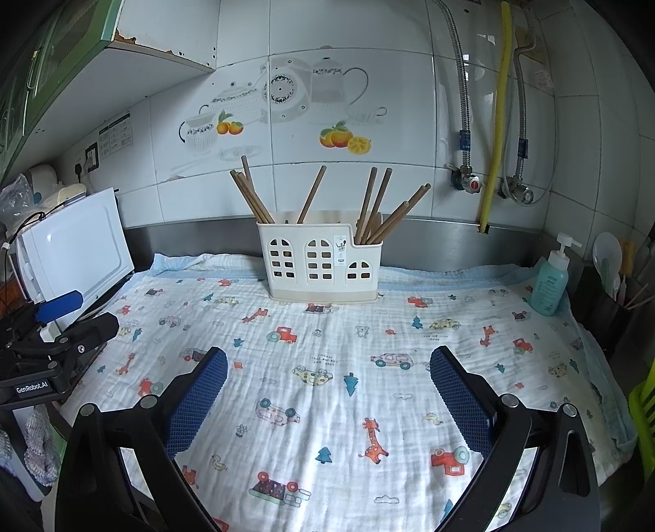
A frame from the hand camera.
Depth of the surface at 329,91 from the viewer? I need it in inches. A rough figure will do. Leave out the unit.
15
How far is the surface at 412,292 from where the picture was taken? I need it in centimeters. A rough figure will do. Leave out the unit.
45
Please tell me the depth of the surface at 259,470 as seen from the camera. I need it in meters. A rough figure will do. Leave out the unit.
0.18
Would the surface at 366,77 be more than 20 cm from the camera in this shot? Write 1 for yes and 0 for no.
1
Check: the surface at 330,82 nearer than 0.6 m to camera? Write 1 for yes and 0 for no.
1
